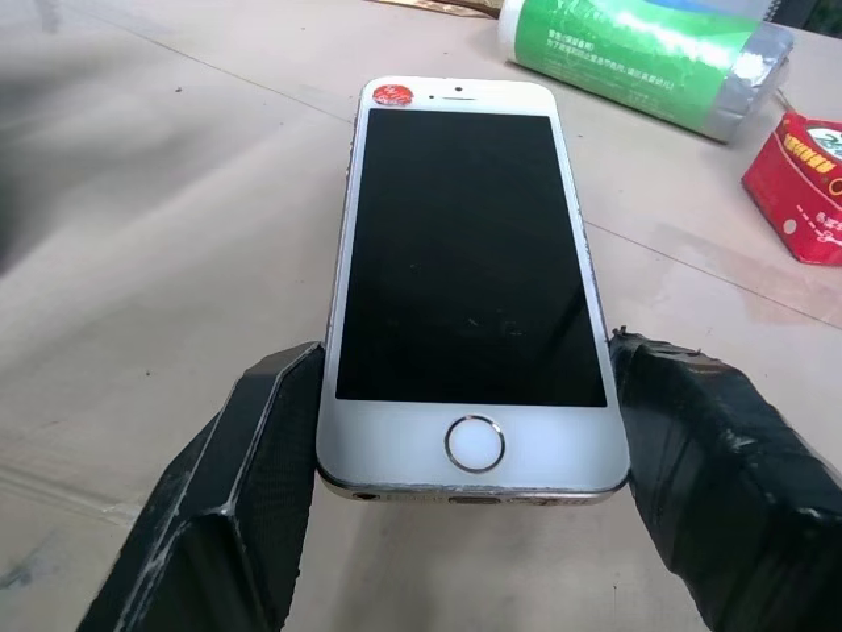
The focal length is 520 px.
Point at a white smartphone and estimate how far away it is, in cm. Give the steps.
Pixel: (467, 270)
Endpoints: (335, 287), (598, 292)
Apparent size = √((598 − 335)² + (292 − 287)²) = 263 px
Actual size ≈ 5.5 cm
Depth = focal length × actual size ÷ apparent size = 520 × 5.5 ÷ 263 = 10.9 cm
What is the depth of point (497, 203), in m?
0.125
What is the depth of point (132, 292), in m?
0.162
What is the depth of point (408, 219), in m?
0.120
